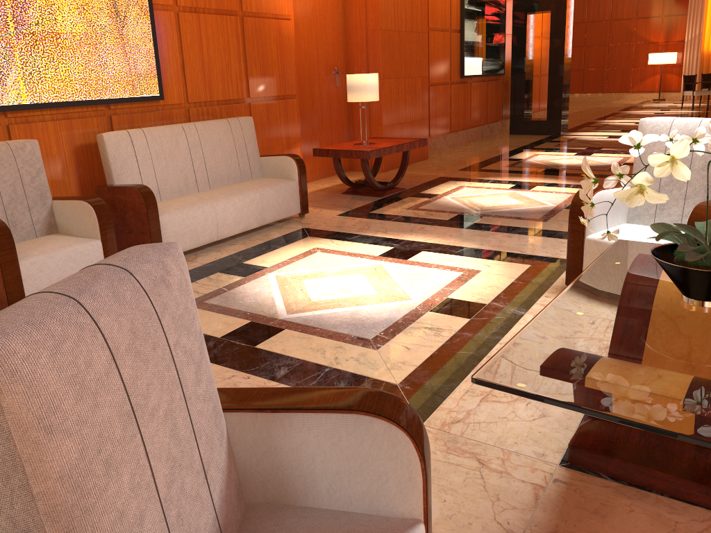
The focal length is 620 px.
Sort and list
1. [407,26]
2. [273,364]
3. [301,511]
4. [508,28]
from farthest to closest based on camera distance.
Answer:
[508,28] → [407,26] → [273,364] → [301,511]

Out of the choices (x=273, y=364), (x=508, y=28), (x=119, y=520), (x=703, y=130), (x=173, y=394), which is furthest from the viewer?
(x=508, y=28)

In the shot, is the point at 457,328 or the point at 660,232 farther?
the point at 457,328

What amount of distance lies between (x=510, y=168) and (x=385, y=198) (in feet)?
7.78

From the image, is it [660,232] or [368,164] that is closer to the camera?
[660,232]

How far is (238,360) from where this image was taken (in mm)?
2882

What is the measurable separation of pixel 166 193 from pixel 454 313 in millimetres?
2621

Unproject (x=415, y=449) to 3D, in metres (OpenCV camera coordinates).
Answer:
(0.12, 0.43, 1.28)

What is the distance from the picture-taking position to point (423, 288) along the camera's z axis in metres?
3.73

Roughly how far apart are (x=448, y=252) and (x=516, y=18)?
8470 millimetres

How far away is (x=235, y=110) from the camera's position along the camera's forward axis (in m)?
5.89

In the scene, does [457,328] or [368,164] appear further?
[368,164]

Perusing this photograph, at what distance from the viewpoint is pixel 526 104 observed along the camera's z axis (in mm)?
11839

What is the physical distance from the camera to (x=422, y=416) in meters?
2.35

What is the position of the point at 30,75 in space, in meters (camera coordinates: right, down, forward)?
(-2.19, -1.13, 4.16)

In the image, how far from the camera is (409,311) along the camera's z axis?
3.39 metres

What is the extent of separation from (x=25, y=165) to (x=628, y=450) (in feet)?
11.8

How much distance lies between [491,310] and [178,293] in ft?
7.99

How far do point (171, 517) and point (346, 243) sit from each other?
3773 millimetres

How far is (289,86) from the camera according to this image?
6524mm

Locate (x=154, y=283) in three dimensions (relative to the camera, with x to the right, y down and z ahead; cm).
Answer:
(-37, 8, 112)

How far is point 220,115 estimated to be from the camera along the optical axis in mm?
5734

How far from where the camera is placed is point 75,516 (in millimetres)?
861
